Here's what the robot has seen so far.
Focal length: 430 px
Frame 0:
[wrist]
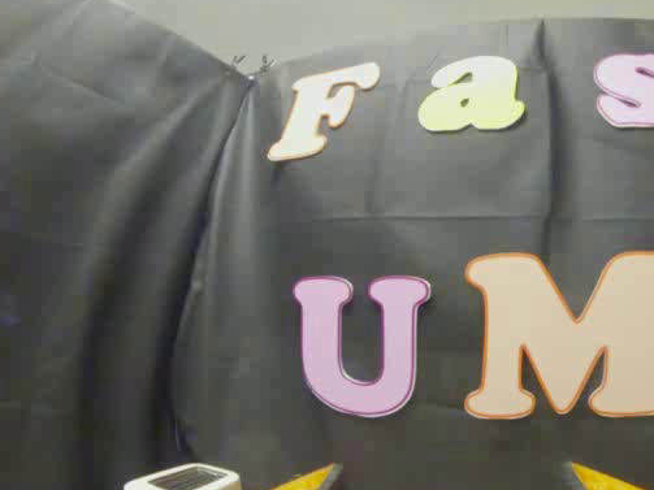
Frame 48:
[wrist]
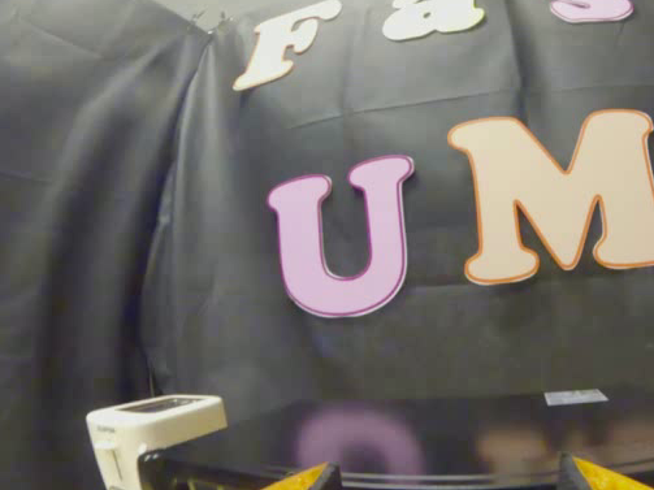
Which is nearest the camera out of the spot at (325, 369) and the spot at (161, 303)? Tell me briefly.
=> The spot at (325, 369) is nearer.
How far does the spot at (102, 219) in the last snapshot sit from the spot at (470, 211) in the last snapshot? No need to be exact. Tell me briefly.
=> Close to 78 cm.
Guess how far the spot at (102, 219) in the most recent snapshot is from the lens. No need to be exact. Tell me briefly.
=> About 87 cm.
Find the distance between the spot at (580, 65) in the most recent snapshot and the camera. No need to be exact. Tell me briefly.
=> It's roughly 61 cm from the lens.
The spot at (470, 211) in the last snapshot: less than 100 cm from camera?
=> yes
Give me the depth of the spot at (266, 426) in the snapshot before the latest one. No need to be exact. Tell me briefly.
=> That's 82 cm.
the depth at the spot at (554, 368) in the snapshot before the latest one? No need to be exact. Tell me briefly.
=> It's roughly 56 cm from the lens.
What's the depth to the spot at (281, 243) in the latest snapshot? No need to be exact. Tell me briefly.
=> Roughly 79 cm.
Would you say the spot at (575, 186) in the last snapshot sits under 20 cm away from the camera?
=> no
